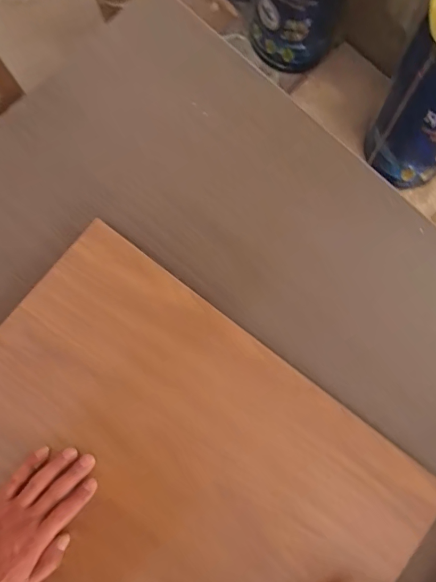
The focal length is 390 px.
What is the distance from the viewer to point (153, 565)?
0.454 metres

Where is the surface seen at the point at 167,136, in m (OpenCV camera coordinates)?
(-0.069, -0.224, 0.637)

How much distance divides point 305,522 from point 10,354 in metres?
0.428

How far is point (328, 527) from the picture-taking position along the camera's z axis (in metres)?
0.430

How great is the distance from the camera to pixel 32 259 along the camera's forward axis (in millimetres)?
634

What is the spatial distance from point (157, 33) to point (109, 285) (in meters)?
0.355

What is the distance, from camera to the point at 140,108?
629 mm

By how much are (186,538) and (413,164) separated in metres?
1.107

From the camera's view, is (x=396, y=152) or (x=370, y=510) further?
(x=396, y=152)

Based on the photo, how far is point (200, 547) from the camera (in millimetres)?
455

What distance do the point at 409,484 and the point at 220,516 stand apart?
0.243 m

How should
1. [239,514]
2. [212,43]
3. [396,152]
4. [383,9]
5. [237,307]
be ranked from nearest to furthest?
1. [239,514]
2. [212,43]
3. [237,307]
4. [396,152]
5. [383,9]

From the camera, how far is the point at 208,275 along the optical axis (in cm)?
68.8

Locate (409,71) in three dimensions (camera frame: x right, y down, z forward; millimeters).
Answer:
(480, -532, 999)

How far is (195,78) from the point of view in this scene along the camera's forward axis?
610mm

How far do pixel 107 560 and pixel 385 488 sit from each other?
359 millimetres

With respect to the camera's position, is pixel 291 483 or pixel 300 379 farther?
pixel 300 379

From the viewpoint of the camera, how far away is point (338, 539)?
1.381ft

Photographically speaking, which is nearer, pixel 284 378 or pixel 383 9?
pixel 284 378

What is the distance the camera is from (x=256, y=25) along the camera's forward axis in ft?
4.243

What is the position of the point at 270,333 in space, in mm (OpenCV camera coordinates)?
(100, 83, 701)

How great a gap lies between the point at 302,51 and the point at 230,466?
49.26 inches

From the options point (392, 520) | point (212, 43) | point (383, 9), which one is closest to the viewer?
point (392, 520)
